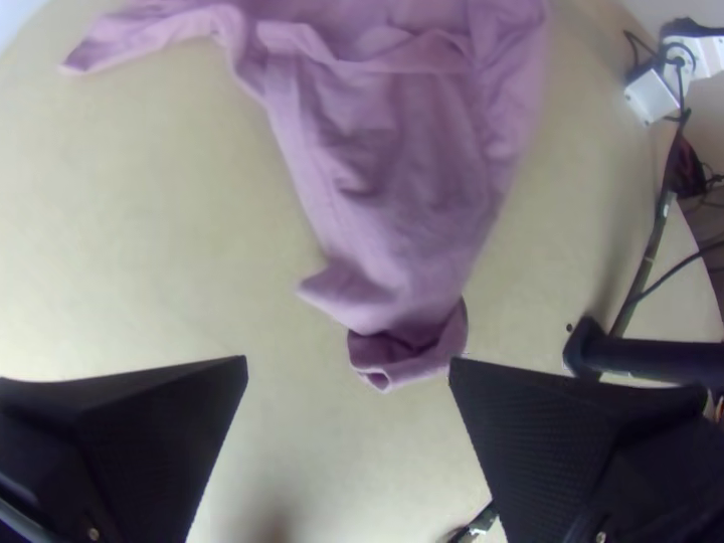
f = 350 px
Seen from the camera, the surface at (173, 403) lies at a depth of 6.3 centimetres.
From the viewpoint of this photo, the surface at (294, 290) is 21.6 centimetres away.
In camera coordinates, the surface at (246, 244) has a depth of 21.5 centimetres.
